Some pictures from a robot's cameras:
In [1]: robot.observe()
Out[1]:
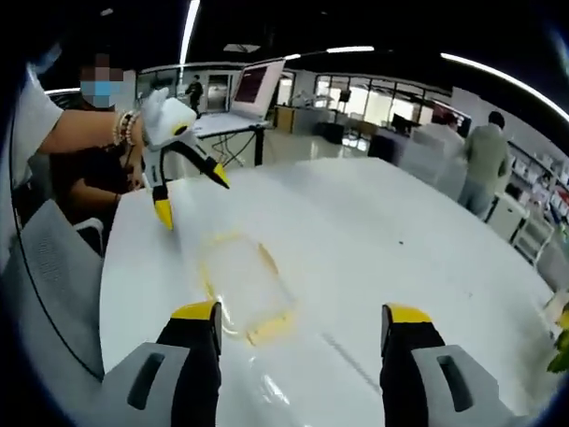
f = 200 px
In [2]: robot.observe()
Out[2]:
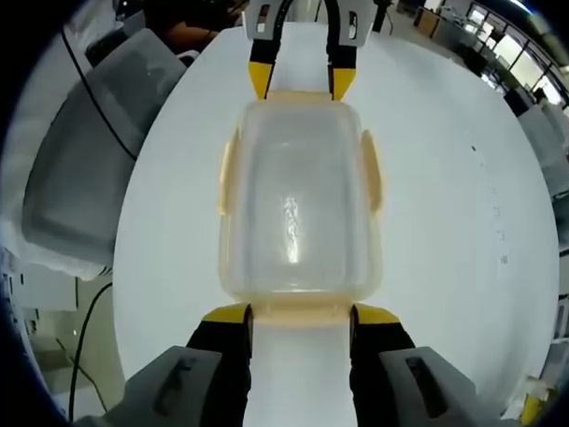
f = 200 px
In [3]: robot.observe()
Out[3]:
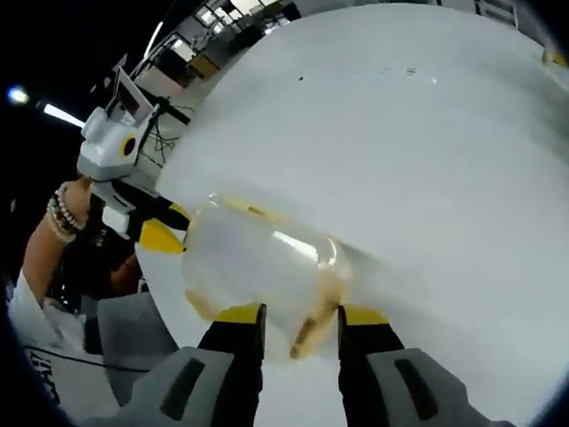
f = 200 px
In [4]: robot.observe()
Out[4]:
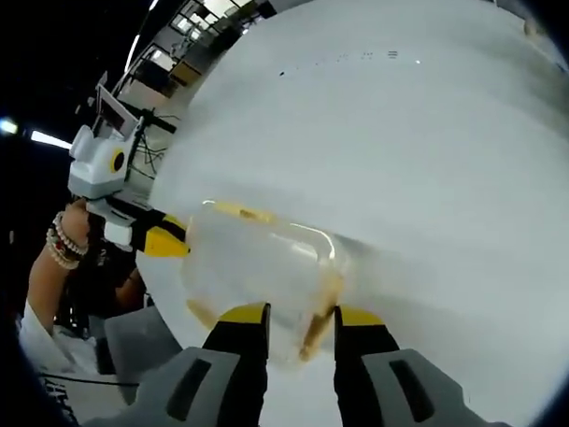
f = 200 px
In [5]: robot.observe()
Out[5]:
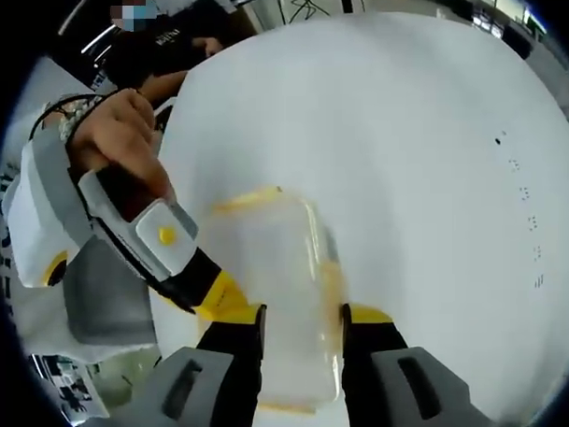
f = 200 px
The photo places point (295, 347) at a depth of 17 centimeters.
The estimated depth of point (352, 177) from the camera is 20 centimeters.
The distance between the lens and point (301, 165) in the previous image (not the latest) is 23 centimeters.
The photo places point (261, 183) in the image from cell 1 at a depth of 56 centimeters.
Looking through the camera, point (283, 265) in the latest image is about 20 centimeters away.
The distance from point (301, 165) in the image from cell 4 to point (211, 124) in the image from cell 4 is 31 centimeters.
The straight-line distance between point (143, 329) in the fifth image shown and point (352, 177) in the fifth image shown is 41 centimeters.
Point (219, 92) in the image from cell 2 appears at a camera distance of 27 centimeters.
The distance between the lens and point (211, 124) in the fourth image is 42 centimeters.
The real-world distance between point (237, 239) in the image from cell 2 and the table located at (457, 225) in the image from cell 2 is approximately 27 centimeters.
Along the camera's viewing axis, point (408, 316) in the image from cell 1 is 8 centimeters out.
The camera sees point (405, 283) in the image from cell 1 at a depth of 29 centimeters.
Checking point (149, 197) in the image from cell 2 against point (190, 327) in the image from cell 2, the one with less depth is point (190, 327) in the image from cell 2.
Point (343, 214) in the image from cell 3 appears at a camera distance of 20 centimeters.
